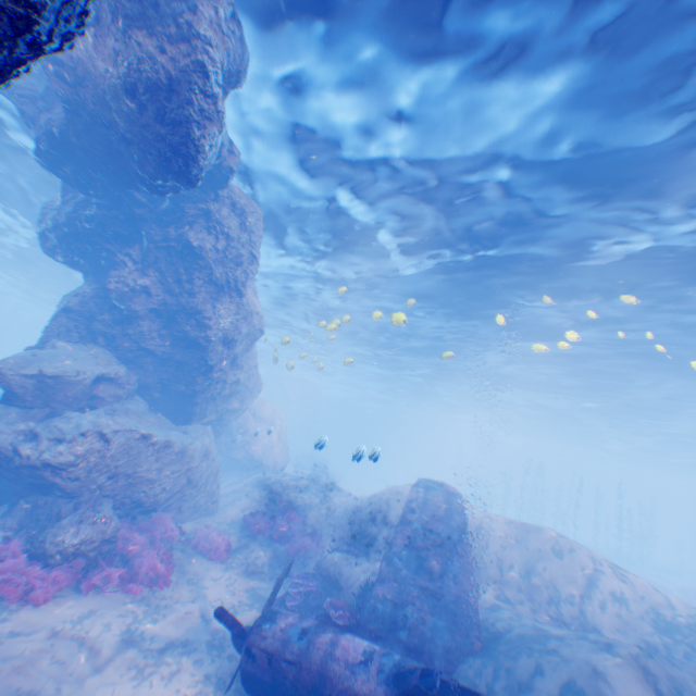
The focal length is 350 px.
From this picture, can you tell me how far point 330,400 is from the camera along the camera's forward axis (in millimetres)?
78000

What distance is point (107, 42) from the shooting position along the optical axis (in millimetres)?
6484

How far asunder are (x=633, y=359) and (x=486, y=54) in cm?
1922

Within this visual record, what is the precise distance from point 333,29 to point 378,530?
49.5 ft

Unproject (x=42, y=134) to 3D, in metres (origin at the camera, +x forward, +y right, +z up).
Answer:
(9.22, -8.08, 5.66)

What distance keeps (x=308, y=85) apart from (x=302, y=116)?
98 centimetres

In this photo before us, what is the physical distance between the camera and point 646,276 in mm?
12711

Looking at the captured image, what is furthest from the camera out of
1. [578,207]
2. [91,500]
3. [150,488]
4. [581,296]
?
[581,296]

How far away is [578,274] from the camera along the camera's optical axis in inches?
534

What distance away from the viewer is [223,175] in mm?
11555

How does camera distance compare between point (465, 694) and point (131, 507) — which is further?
point (131, 507)

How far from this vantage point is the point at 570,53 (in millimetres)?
6949

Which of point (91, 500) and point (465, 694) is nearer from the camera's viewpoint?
point (465, 694)

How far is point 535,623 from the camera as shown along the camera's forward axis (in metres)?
8.07

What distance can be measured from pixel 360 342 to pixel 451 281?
13.7m

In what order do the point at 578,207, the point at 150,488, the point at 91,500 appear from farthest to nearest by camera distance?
the point at 150,488 → the point at 578,207 → the point at 91,500

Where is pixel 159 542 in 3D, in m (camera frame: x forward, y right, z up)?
(10.95, -5.93, -6.11)

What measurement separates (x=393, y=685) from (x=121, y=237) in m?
14.4

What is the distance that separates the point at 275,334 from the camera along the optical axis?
33.8 metres

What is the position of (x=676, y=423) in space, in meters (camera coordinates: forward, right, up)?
(29.34, 27.74, -6.37)

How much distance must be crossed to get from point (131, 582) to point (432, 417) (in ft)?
190

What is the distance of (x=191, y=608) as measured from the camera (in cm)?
899

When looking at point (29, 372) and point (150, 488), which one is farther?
point (150, 488)
